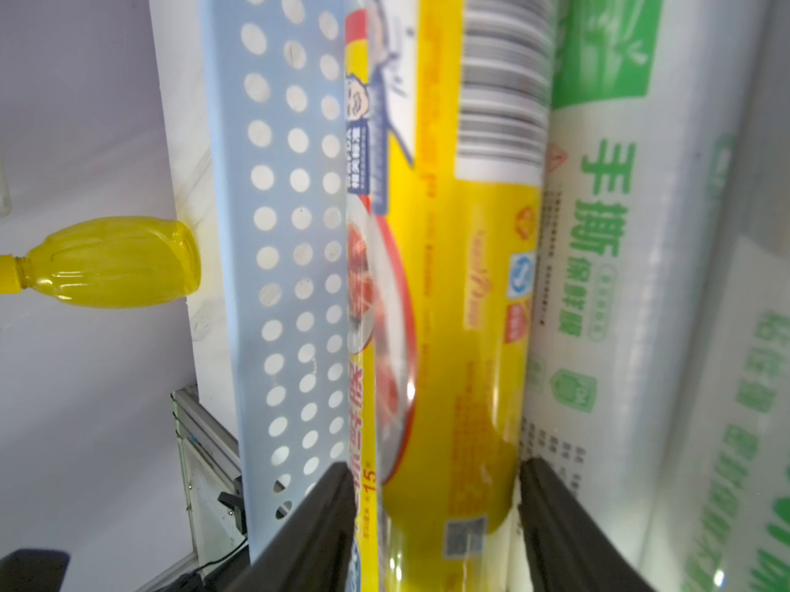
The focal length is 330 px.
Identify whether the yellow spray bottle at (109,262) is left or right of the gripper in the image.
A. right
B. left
B. left
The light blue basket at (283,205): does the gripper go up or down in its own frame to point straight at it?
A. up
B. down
A. up
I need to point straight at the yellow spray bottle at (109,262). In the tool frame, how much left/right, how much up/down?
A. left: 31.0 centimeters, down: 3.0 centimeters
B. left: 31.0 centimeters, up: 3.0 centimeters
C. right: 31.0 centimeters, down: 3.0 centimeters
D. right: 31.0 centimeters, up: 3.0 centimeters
A. left: 31.0 centimeters, down: 3.0 centimeters
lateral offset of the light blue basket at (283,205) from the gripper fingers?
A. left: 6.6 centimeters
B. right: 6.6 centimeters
A. left: 6.6 centimeters
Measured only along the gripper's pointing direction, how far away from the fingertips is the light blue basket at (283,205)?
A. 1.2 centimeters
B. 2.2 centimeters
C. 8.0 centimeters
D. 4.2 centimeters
C. 8.0 centimeters
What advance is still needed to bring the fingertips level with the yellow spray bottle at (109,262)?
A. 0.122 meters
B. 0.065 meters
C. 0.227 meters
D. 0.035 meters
C. 0.227 meters
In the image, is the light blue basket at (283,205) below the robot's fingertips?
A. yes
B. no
B. no
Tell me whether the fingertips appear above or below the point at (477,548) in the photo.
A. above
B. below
A. above
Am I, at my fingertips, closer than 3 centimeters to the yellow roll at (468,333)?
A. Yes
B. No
B. No
